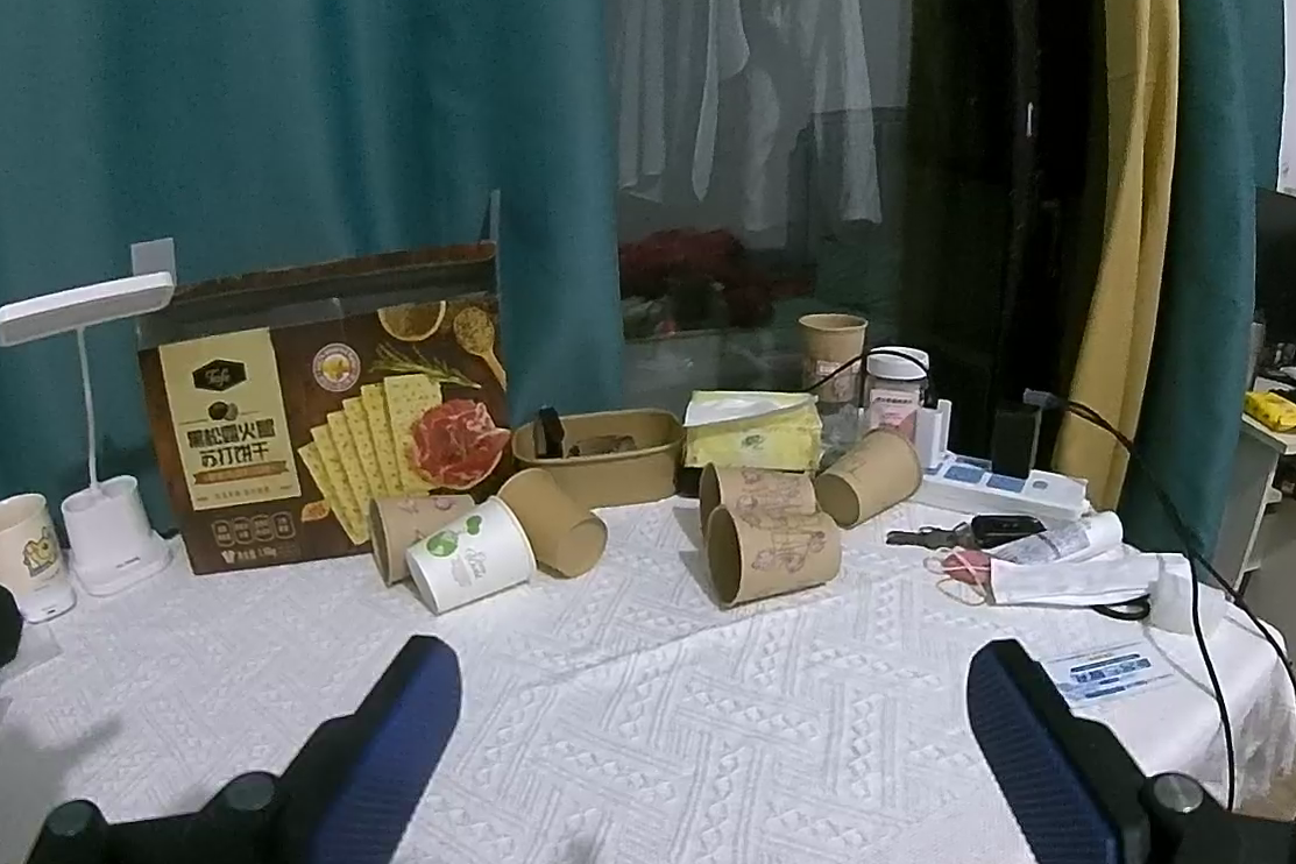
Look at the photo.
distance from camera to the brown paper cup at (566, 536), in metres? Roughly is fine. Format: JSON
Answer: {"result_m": 0.55}
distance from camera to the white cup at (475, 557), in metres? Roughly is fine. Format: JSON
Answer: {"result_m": 0.51}
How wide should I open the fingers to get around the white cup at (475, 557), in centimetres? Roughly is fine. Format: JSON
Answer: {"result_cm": 6}
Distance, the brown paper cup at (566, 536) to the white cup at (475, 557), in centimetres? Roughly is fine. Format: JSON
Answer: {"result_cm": 8}
